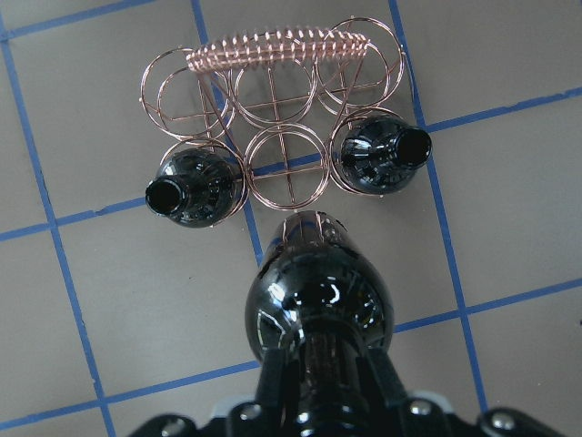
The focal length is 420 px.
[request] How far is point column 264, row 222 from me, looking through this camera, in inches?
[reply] 21.0 inches.
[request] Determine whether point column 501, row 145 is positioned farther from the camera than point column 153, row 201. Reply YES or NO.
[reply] YES.
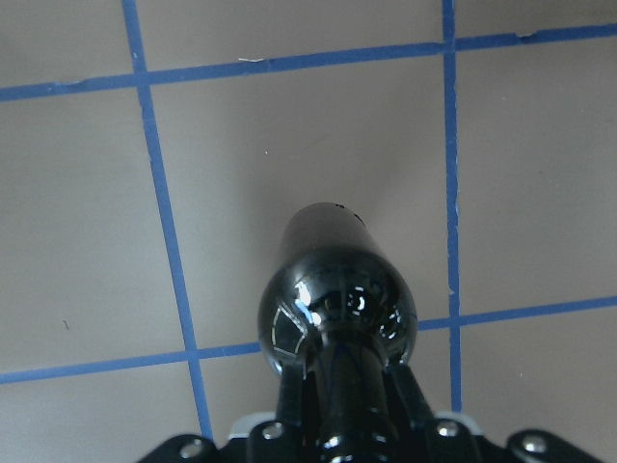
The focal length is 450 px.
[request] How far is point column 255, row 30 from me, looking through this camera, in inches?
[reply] 13.4 inches.
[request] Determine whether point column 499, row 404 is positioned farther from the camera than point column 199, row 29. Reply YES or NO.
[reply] YES.
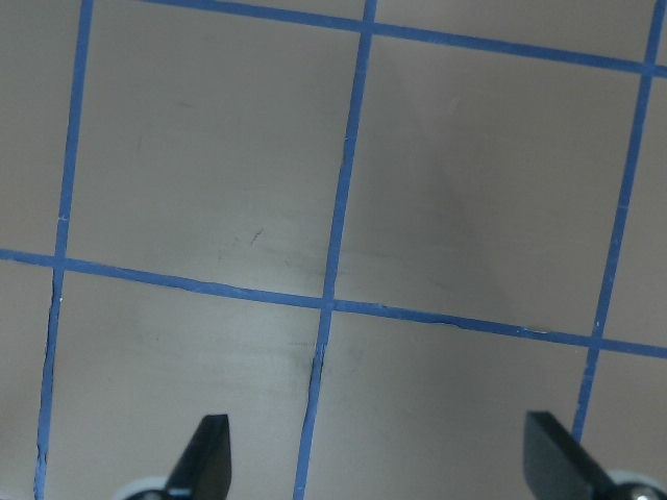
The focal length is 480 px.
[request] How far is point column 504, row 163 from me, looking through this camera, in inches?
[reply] 16.3 inches.
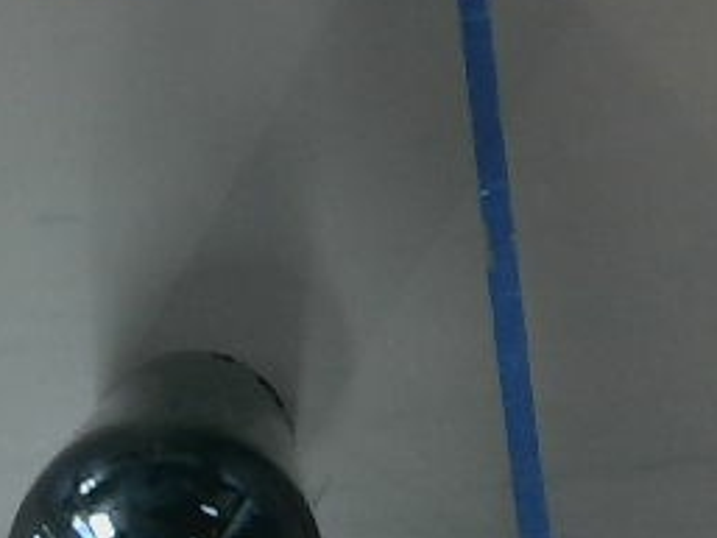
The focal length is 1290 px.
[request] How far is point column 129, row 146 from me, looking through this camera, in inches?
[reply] 16.6 inches.
